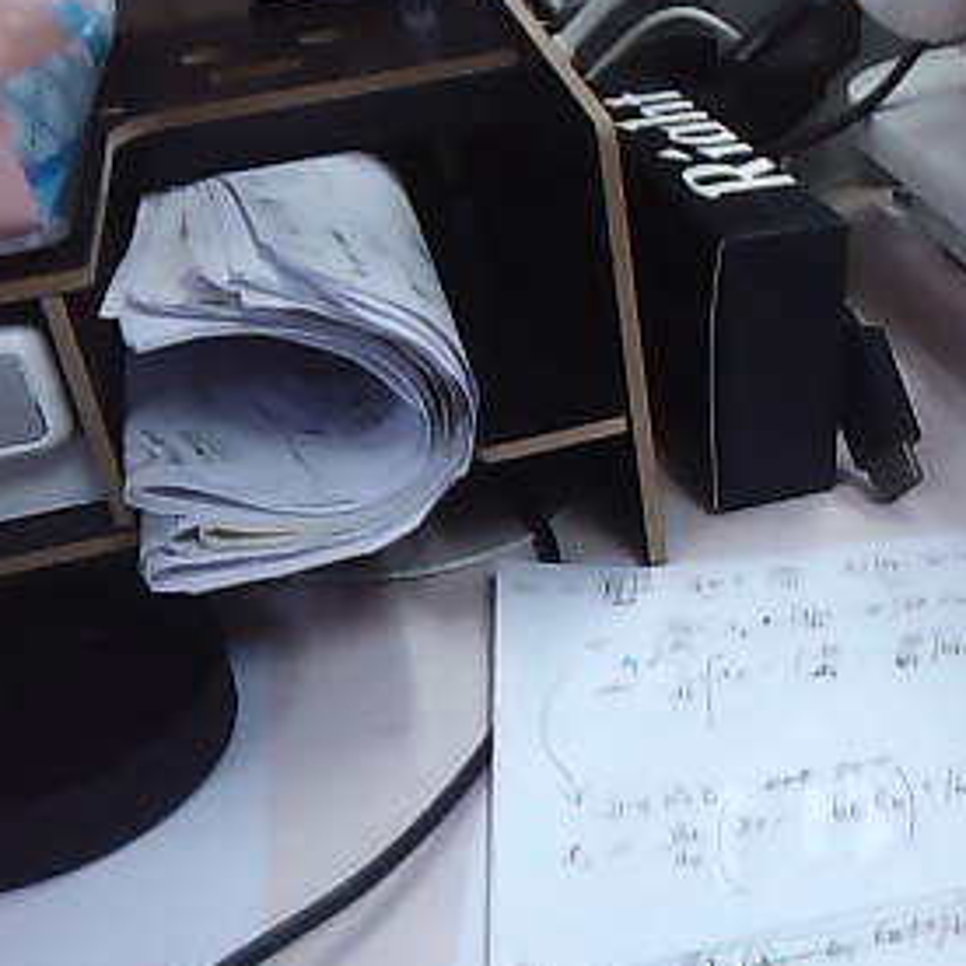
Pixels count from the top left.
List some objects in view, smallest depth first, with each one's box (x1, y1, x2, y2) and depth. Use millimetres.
folded paper stack: [102, 154, 476, 592]; 397 mm
black box: [602, 77, 847, 511]; 404 mm
black usb cable: [840, 308, 924, 500]; 434 mm

